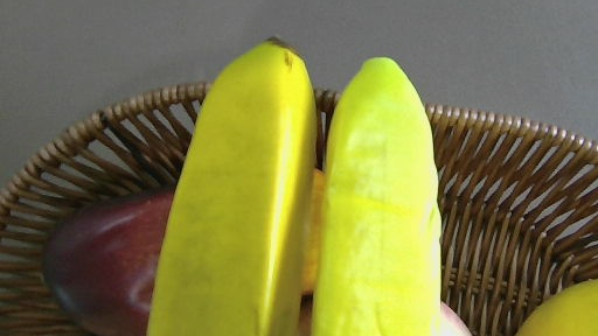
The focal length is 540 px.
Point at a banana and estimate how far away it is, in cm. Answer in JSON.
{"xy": [228, 282], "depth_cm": 14.5}
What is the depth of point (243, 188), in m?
0.150
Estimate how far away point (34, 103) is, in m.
0.242
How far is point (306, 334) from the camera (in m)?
0.153
